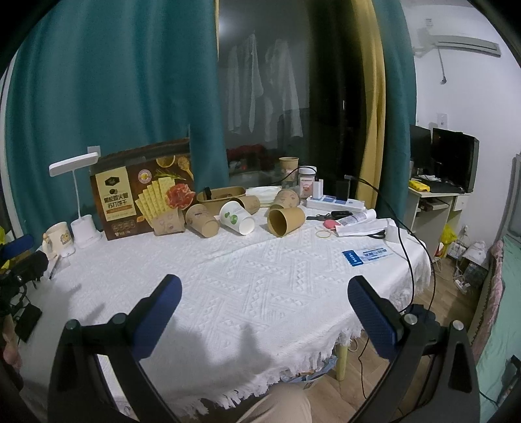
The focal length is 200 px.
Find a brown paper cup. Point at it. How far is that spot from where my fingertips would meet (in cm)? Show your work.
Where the fingertips would meet: pixel (264, 273), depth ≈ 12.9 cm
Brown paper cup: pixel (283, 221), depth ≈ 51.5 cm
Forward = object depth − fingertip depth = 51.5 − 12.9 = 38.6 cm
Right of the fingertips ≈ 5.0 cm
Down from the fingertips ≈ -2.9 cm
Distance = √(forward² + right² + down²) = √(38.6² + 5.0² + (-2.9)²) = 39.0 cm
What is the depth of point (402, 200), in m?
0.882
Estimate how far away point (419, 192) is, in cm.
85.2
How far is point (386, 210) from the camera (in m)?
0.958
